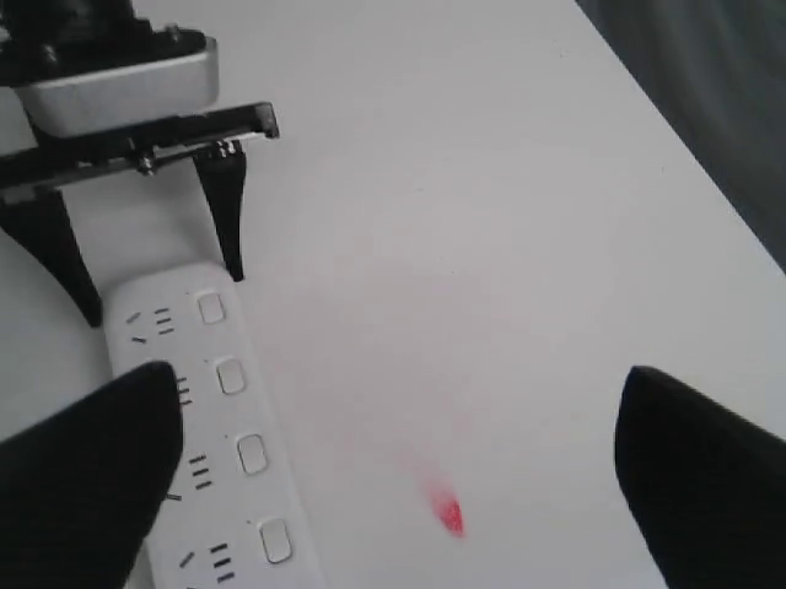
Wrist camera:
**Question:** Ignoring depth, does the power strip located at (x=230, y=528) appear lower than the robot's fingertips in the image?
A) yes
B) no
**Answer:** A

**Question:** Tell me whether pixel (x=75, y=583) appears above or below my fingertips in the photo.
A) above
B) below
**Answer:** B

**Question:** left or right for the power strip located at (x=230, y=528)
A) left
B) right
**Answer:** A

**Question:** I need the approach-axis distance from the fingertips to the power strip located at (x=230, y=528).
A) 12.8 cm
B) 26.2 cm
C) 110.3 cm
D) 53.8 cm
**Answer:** A

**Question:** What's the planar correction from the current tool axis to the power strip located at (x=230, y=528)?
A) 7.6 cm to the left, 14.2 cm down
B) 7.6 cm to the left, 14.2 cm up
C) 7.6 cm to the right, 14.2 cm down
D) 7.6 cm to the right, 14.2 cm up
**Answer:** A

